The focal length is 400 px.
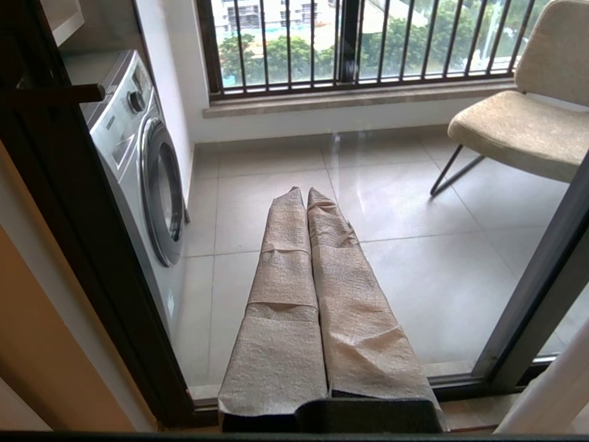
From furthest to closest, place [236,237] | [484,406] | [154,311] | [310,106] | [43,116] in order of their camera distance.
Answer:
1. [310,106]
2. [236,237]
3. [484,406]
4. [154,311]
5. [43,116]

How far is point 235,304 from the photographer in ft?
4.776

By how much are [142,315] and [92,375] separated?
0.144 metres

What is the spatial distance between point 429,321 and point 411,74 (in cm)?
138.6

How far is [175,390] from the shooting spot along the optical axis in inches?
39.30

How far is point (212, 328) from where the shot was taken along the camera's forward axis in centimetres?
139.7

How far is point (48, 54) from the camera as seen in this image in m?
0.474

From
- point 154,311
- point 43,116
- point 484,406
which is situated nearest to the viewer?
point 43,116

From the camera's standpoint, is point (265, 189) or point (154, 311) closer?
point (154, 311)

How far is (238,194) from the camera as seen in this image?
190.6 centimetres

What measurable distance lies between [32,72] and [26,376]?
578mm

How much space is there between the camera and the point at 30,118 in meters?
0.512

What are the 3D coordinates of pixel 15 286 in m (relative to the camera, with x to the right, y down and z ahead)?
(-0.426, 0.100, 0.585)

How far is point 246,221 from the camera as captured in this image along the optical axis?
1747 mm

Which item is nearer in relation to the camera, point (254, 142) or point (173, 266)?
point (173, 266)

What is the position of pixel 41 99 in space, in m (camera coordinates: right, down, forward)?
(-0.291, -0.140, 0.447)

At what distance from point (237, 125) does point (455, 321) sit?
4.599ft

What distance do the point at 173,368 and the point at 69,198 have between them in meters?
0.515

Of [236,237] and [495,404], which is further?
[236,237]

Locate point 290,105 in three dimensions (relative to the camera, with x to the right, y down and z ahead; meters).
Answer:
(-0.021, -0.590, 2.094)

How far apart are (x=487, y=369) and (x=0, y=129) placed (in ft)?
4.133

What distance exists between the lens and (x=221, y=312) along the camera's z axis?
4.693ft

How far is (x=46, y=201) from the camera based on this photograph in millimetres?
589
